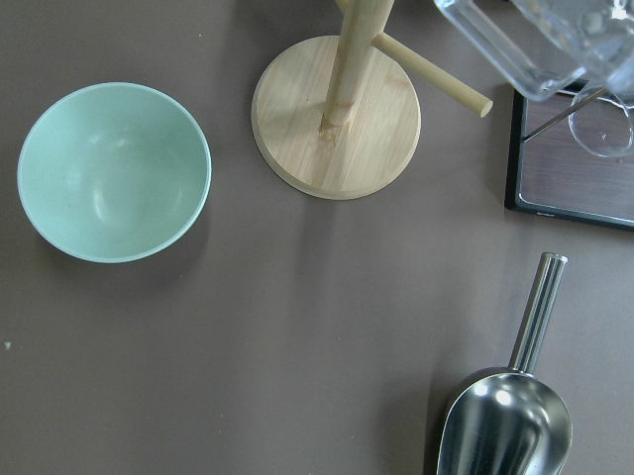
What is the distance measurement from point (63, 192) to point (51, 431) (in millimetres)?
183

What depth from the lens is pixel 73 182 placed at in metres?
0.358

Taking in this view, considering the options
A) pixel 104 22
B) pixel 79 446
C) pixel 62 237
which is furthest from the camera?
pixel 104 22

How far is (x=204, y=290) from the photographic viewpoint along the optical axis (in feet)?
1.231

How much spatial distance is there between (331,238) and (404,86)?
0.153m

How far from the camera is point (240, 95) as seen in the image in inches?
15.97

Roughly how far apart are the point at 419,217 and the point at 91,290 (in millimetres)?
280

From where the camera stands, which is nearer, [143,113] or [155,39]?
[143,113]

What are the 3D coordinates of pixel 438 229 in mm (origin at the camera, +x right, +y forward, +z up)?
(106, 403, 6)

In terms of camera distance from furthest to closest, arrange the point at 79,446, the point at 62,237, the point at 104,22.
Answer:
1. the point at 104,22
2. the point at 79,446
3. the point at 62,237

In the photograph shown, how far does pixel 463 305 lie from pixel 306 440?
0.563 feet

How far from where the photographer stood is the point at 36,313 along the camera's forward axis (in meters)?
0.360

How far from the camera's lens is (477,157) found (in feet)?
1.373

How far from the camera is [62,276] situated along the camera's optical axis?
0.367 metres

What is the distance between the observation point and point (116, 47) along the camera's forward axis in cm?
40.2

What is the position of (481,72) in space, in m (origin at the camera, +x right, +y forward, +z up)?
(0.155, 0.434, 0.155)

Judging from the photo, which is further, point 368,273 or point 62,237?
point 368,273

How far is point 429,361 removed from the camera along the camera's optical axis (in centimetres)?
38.3

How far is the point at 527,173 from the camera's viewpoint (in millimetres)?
409

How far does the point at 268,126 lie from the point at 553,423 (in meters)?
0.324

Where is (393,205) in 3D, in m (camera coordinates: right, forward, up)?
(0.066, 0.403, 0.027)

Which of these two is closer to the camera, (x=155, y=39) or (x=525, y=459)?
(x=525, y=459)

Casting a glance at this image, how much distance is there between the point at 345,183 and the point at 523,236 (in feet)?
0.551
